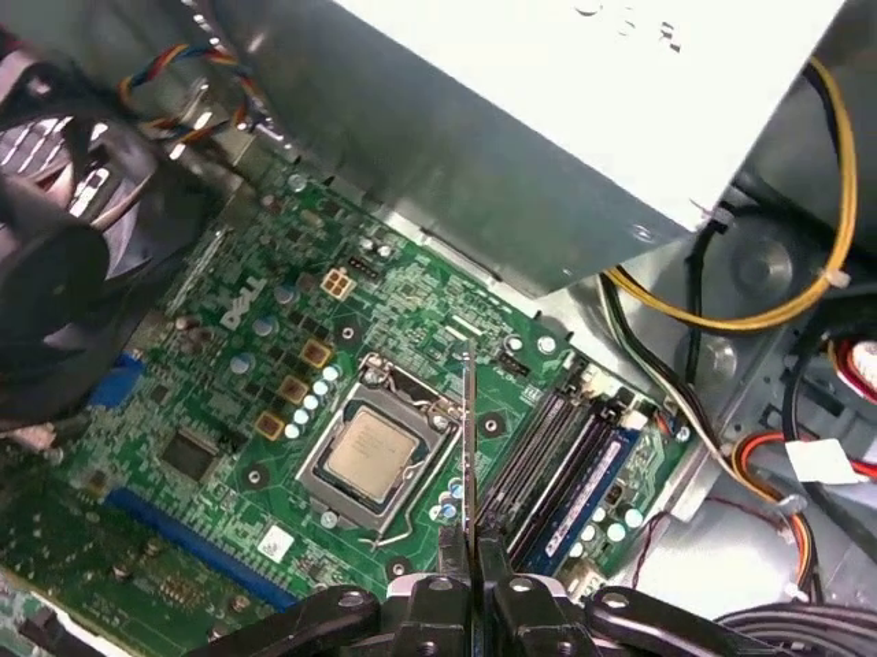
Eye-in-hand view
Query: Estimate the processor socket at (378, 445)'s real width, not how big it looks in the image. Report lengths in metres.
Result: Approx. 0.046 metres
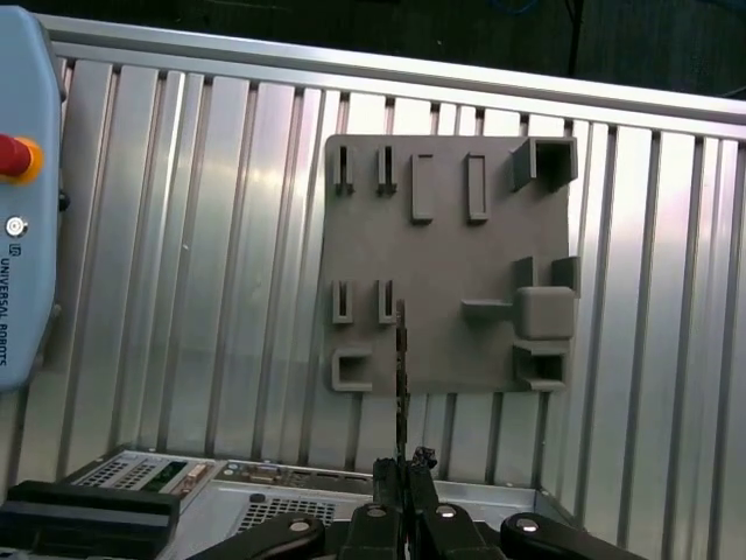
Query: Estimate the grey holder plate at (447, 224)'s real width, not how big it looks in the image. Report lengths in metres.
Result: Approx. 0.202 metres
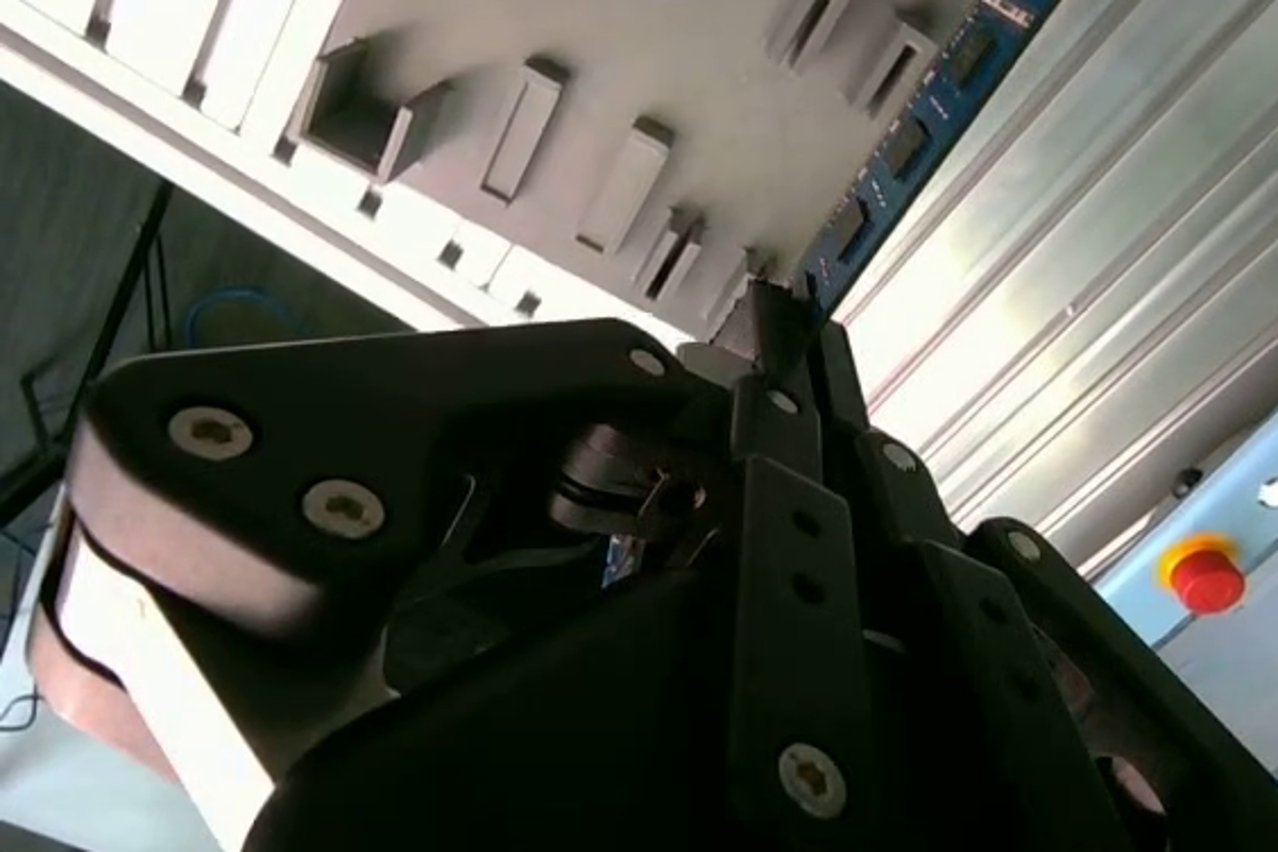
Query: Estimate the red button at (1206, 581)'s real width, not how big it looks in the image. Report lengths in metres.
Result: Approx. 0.028 metres
